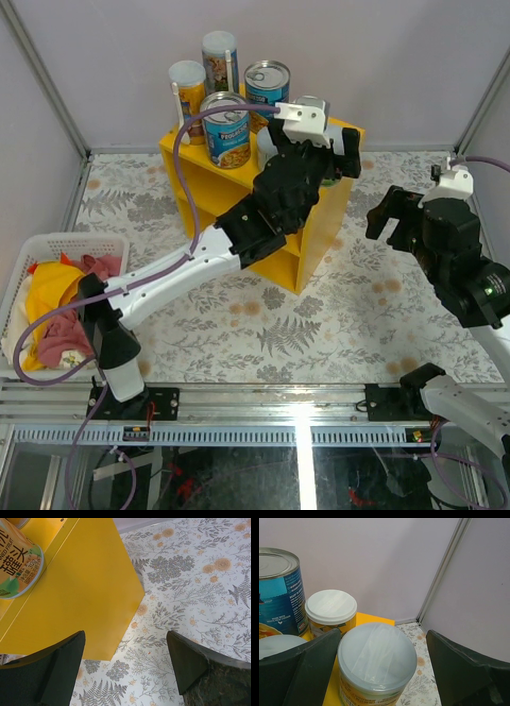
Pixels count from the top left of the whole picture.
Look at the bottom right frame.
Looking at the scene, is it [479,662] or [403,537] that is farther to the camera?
[403,537]

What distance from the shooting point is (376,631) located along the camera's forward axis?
0.155 metres

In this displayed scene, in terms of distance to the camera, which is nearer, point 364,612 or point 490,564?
point 490,564

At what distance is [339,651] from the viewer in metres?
0.129

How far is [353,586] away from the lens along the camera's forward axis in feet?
1.947

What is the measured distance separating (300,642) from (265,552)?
0.136 m

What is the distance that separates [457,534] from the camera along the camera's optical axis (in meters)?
0.609

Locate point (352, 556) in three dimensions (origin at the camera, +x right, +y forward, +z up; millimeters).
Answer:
(-112, 514, 196)

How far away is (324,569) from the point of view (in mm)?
504

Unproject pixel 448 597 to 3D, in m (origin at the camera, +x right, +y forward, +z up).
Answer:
(0.293, 0.704, 0.078)

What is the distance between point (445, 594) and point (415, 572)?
18.1cm

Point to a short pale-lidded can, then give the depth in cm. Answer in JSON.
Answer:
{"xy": [377, 663], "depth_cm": 13.0}

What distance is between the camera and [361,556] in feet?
1.732

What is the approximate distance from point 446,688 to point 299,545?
0.502m

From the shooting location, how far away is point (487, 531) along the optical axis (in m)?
0.521

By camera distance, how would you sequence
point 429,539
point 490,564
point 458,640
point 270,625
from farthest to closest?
point 458,640 → point 429,539 → point 490,564 → point 270,625

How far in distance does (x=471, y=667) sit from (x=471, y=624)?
2.062 feet

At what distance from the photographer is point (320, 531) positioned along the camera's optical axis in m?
0.430
